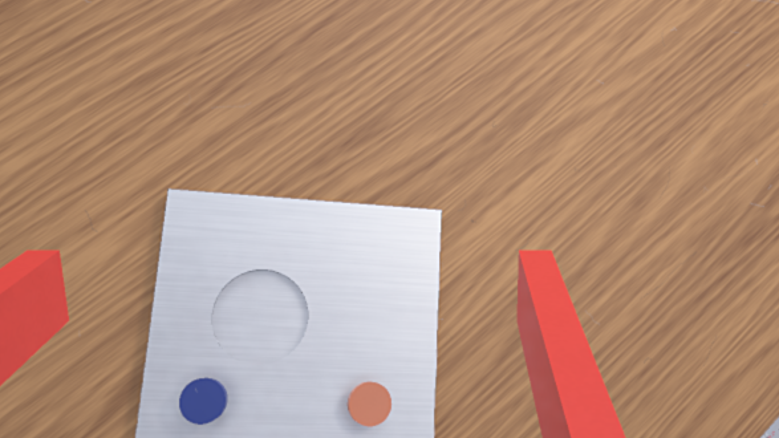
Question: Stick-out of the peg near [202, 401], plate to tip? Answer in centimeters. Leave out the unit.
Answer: 1.4

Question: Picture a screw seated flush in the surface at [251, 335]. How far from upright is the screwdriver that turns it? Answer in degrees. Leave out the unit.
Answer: 0

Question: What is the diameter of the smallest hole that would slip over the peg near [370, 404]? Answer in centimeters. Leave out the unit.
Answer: 1.7

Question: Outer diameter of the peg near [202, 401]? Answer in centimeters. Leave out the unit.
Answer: 1.7

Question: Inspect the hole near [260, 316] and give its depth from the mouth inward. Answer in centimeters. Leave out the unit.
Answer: 0.4

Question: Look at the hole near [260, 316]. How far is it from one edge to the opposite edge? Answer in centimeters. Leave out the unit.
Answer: 3.8

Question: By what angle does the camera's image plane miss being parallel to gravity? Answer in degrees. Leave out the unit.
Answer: 76

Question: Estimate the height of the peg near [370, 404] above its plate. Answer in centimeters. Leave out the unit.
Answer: 0.8

